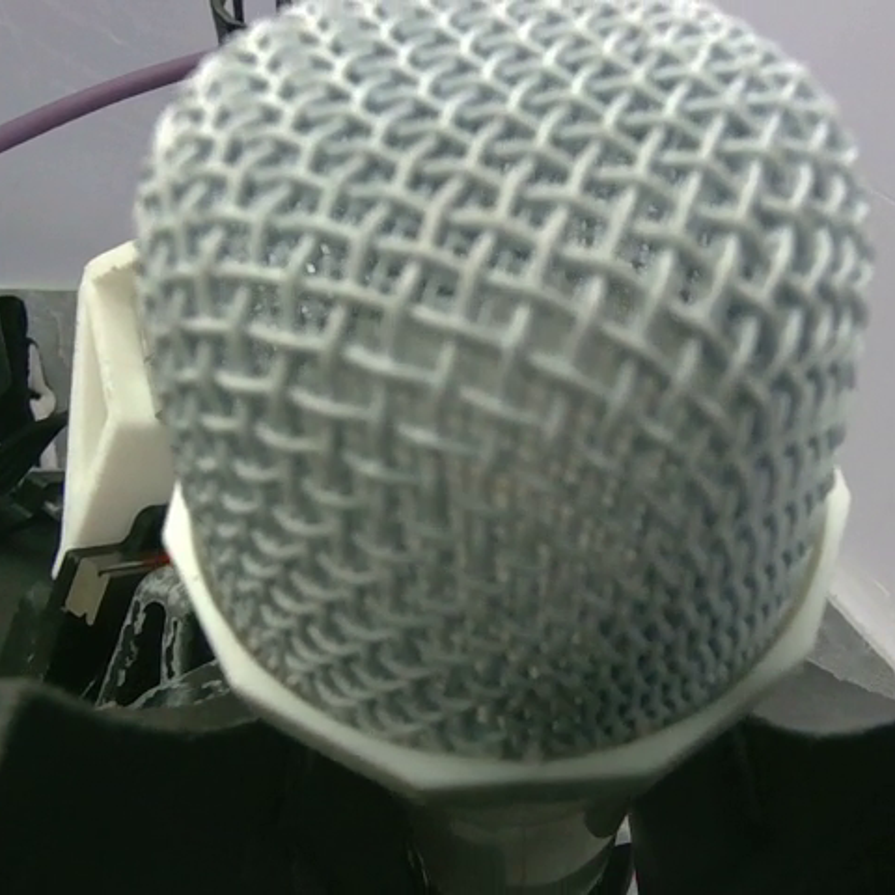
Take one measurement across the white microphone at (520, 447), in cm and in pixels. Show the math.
True size ≈ 4.9 cm
Endpoints: (172, 447), (834, 447)
Apparent size = 834 − 172 = 662 px
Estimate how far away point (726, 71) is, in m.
0.054
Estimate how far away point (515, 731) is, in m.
0.060
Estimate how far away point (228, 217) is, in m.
0.052
